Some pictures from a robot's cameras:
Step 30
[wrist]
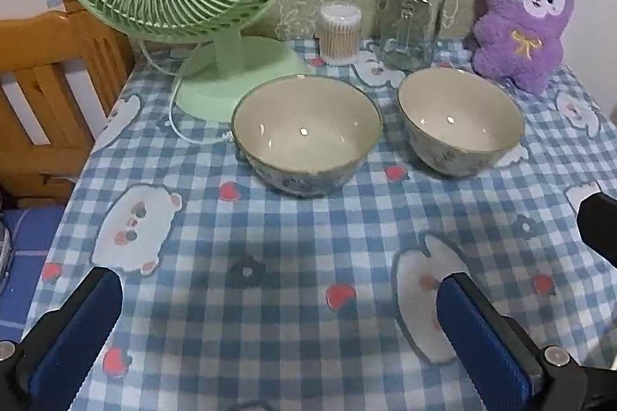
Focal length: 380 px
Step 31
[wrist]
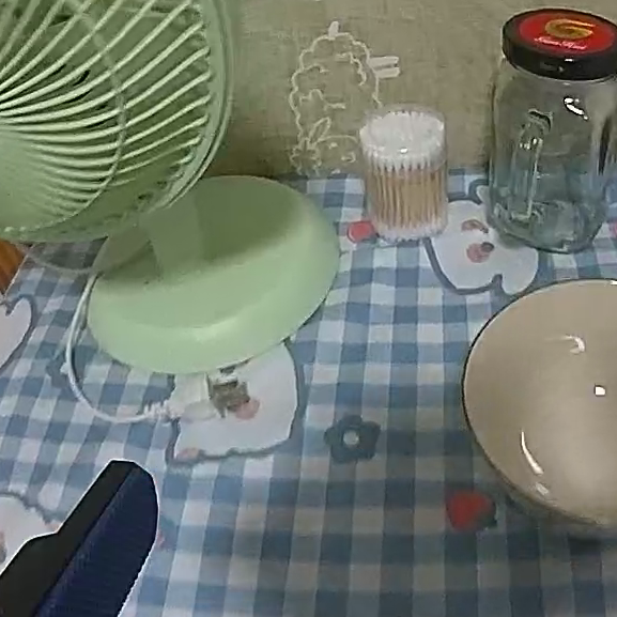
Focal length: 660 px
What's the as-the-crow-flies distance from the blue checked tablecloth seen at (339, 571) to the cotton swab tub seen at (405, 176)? 23.1cm
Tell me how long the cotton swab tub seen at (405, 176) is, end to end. 8.4cm
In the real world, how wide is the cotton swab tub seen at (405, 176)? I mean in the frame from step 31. 5.2cm
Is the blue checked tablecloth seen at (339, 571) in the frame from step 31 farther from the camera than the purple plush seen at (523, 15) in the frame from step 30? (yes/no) No
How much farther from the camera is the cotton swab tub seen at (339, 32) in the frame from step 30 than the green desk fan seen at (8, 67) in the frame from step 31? 26.9cm
